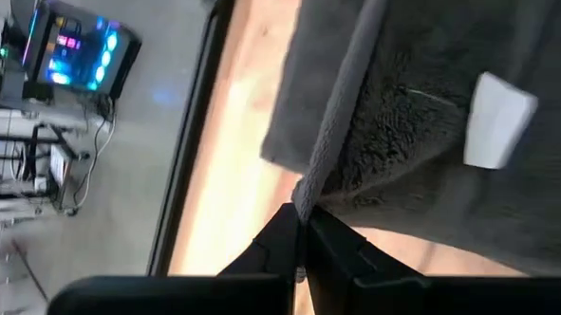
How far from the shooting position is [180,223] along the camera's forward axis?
449mm

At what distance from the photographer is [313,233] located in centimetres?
8.4

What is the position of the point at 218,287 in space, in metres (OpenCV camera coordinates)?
(-0.007, 0.015, 0.034)

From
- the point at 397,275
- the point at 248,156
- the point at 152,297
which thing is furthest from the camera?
the point at 248,156

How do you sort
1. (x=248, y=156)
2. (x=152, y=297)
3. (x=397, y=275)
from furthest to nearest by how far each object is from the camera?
(x=248, y=156) → (x=397, y=275) → (x=152, y=297)

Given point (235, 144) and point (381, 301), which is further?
point (235, 144)

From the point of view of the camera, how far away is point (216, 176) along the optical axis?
40.5 cm

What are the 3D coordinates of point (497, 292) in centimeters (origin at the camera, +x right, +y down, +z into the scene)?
(2.5, 1.6, 3.5)

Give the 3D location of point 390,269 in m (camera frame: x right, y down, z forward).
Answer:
(0.022, 0.022, 0.061)

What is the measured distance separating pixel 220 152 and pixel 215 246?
12.4 cm

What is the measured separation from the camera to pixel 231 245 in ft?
1.261

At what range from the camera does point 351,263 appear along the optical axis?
0.208 ft

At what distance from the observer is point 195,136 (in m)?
0.436

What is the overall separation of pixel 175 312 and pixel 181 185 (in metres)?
0.438

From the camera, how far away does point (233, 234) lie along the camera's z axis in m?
0.383

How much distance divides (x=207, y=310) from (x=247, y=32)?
38.9cm

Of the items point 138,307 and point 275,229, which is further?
point 275,229

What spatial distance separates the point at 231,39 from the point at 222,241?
26.2cm

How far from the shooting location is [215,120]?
41.0 centimetres

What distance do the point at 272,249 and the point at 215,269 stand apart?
36.6cm

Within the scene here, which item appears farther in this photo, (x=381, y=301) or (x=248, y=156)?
(x=248, y=156)

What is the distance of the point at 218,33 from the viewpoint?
413 mm

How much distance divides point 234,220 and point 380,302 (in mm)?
348
